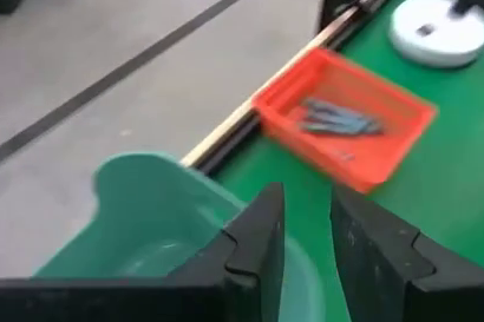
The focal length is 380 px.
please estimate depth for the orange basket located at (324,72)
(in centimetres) 44.2 centimetres
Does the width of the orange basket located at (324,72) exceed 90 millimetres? yes
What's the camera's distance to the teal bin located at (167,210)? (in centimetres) 32.1 centimetres
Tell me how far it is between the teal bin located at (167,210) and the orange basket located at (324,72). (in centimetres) 23.4 centimetres
